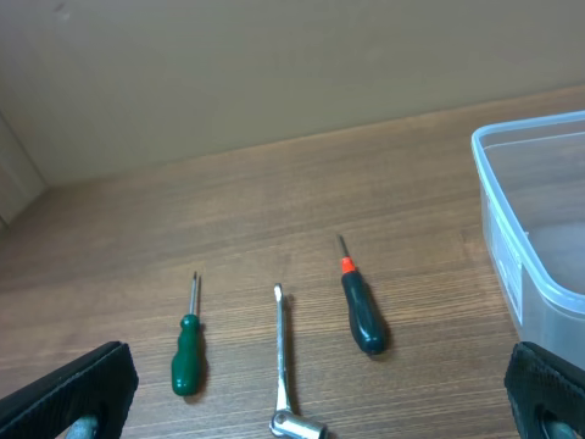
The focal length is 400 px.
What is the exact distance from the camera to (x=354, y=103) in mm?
573

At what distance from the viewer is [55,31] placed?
0.545 metres

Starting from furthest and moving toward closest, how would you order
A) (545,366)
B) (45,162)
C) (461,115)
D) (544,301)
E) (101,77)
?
(45,162), (101,77), (461,115), (544,301), (545,366)

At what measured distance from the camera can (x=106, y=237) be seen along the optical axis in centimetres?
50.8

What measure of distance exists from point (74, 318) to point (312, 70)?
415 millimetres

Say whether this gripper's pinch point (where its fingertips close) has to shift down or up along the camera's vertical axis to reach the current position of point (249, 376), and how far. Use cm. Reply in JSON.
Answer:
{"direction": "down", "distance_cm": 7.9}

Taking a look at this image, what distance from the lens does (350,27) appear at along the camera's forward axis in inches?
20.18

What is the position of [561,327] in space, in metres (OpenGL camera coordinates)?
(0.125, -0.050, -0.174)

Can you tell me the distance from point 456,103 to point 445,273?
0.345 meters

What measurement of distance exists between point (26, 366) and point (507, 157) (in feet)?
1.435

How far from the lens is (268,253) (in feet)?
1.312

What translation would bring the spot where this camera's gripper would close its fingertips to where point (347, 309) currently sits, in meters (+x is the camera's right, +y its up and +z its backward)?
(0.036, -0.035, -0.207)

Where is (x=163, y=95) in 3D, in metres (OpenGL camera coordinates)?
(-0.184, 0.179, -0.588)

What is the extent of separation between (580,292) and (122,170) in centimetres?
64.1

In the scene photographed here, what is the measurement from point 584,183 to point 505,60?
29.6 cm

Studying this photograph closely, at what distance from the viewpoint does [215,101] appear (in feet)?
1.927

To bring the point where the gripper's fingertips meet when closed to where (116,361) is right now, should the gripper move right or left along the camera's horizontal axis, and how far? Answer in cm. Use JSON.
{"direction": "left", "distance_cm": 4.6}

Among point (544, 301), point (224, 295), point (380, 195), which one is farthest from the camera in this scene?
point (380, 195)

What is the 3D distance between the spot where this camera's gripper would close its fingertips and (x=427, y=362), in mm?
195

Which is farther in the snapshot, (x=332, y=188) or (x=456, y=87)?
(x=456, y=87)

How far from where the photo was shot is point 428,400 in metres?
0.239

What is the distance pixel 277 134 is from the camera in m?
0.612

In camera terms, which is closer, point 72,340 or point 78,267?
point 72,340

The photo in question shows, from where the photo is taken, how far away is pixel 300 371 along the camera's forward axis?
0.281 metres

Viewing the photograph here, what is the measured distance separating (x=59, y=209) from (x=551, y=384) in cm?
67.0

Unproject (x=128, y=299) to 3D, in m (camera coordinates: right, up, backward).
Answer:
(-0.158, -0.078, -0.397)
